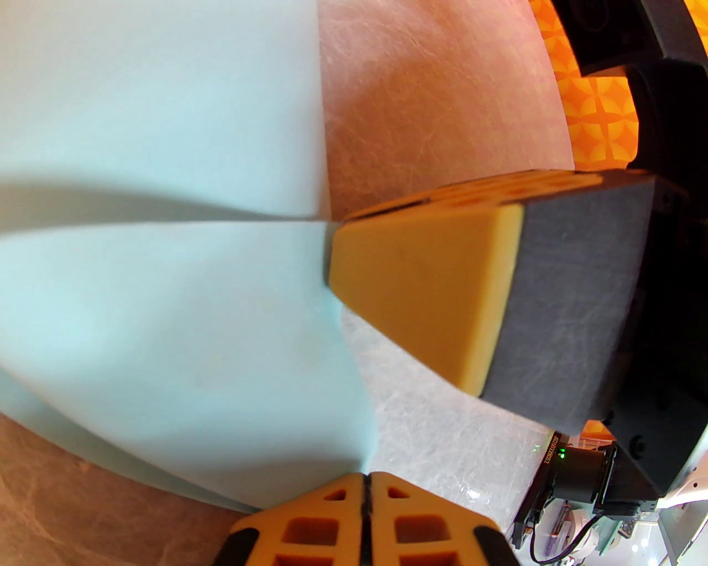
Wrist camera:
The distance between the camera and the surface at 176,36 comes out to two inches.
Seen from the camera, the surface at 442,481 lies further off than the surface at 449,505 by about three inches.
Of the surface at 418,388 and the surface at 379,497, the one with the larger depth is the surface at 418,388.
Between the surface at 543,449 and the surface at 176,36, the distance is sixteen inches.
